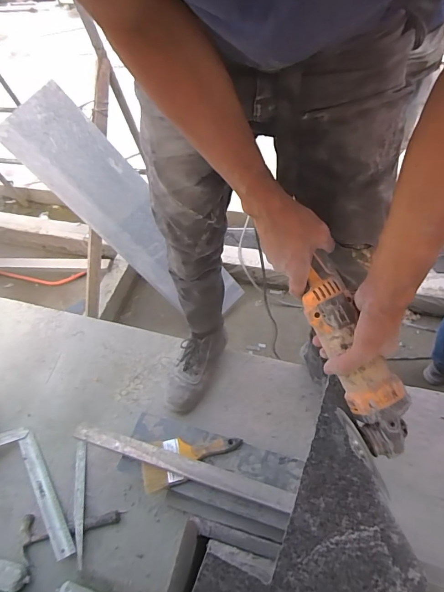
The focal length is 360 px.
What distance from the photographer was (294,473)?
825 mm

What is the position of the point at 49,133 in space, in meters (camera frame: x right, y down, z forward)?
(-0.713, -0.670, 1.488)

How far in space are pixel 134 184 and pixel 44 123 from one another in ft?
1.419

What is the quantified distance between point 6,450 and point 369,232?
109.5cm

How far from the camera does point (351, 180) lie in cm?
49.4

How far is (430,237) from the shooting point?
14.48 inches

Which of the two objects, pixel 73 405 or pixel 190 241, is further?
pixel 73 405

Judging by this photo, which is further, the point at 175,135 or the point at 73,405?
the point at 73,405

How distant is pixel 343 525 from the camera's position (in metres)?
0.459

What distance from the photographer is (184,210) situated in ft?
1.901

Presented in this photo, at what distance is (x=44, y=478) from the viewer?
3.079 ft

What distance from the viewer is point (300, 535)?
46.0 cm

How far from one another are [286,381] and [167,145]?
0.750 meters

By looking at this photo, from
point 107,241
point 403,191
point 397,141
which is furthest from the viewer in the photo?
point 107,241

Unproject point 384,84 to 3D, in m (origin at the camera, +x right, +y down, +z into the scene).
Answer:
(0.196, -0.256, 0.436)

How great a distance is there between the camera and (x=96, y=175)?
1627 mm

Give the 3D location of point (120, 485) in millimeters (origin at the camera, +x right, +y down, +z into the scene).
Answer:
(-259, 486, 921)

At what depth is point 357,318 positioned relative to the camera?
48.0 cm

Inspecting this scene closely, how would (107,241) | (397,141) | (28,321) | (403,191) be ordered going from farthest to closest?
(107,241) > (28,321) > (397,141) > (403,191)

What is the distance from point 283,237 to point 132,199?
1418 mm

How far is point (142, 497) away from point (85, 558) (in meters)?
0.169

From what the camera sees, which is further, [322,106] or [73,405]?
[73,405]

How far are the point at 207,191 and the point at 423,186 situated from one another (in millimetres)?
320
